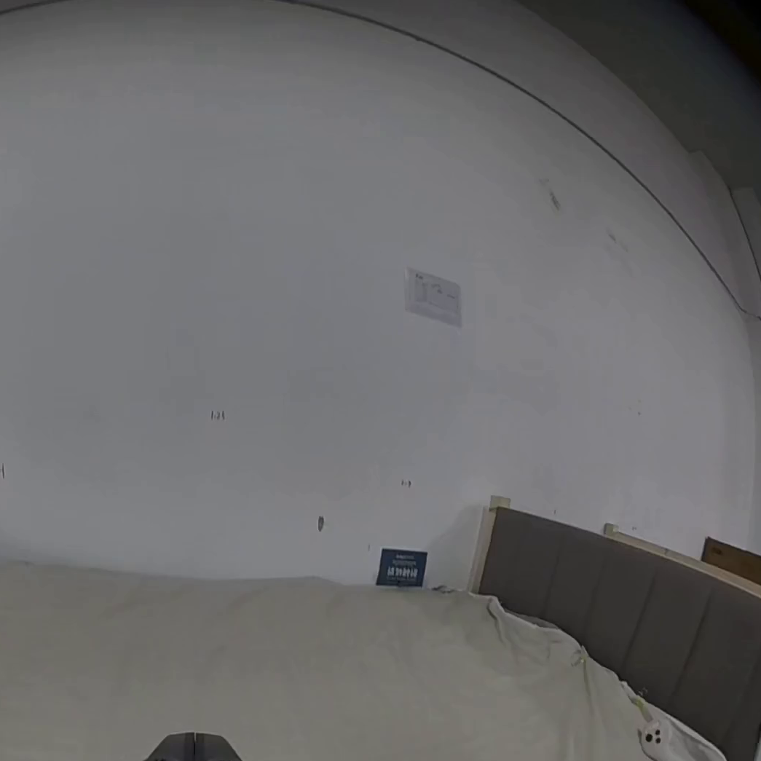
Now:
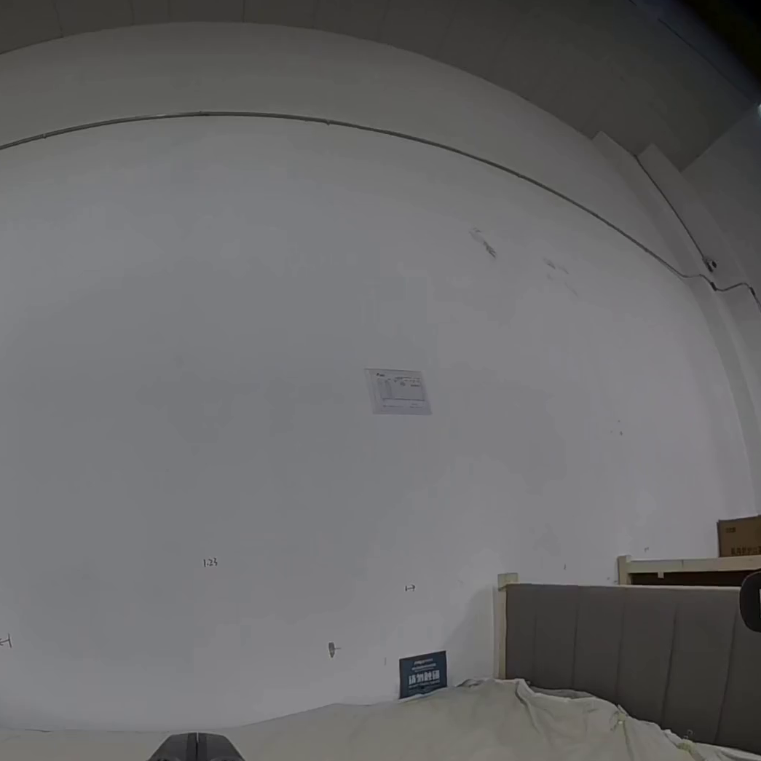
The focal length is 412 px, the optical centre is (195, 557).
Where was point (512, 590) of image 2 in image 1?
[502, 513]
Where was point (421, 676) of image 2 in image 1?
[399, 570]
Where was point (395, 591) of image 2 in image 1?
[391, 482]
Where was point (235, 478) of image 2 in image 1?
[256, 337]
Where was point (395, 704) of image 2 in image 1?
[371, 589]
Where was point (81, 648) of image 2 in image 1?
[75, 483]
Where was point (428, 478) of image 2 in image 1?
[444, 385]
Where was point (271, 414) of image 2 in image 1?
[303, 285]
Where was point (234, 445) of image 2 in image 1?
[261, 306]
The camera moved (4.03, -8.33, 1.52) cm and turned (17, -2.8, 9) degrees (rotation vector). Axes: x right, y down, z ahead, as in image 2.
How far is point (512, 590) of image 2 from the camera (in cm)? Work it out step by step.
Match in image 1: (502, 513)
Lens distortion: too large to triangulate
Depth by eye ≈ 101.2 cm
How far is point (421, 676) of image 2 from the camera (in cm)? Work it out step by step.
Match in image 1: (399, 570)
Lens distortion: too large to triangulate
Depth by eye ≈ 113.9 cm
